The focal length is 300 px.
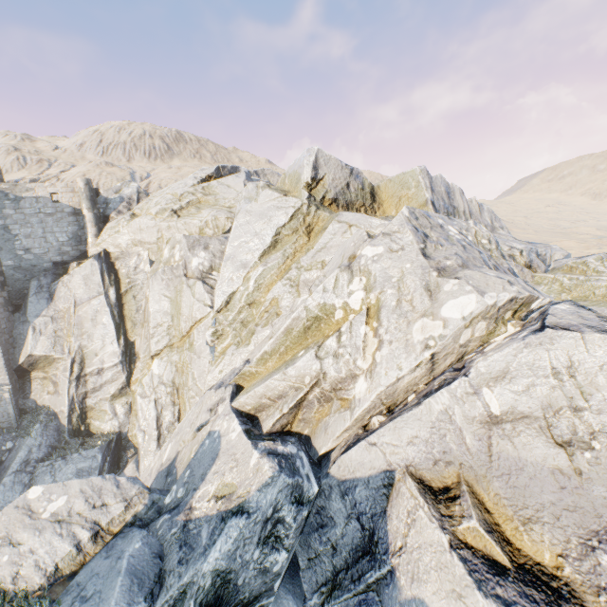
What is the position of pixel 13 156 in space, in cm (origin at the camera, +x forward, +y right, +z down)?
(6538, -6241, -3177)

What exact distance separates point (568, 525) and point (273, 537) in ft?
15.0

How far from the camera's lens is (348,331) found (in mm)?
7824

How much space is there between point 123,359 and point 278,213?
1452 centimetres

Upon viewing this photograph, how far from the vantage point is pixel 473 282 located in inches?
268

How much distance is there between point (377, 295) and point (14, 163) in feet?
291

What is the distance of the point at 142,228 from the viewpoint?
74.8 ft

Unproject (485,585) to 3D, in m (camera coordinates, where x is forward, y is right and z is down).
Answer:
(3.67, 2.20, 3.41)

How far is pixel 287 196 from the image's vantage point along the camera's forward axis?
55.2ft

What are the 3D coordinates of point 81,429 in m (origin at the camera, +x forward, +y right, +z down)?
(20.14, -14.76, 8.34)

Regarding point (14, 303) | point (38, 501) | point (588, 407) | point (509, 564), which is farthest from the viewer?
point (14, 303)

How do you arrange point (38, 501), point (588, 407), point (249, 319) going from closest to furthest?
point (588, 407) < point (38, 501) < point (249, 319)

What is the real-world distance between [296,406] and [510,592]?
532cm

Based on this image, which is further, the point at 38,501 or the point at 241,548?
the point at 38,501

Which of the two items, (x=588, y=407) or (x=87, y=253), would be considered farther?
(x=87, y=253)

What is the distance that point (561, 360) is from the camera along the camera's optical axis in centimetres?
498

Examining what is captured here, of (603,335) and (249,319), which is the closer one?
(603,335)

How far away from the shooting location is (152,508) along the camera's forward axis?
7.80 meters

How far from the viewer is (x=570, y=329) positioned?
5.12 meters

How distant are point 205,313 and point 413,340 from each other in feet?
39.9

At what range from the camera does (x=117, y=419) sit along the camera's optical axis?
19984 mm

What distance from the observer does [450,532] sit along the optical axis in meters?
4.38

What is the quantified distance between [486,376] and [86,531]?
9.74 metres
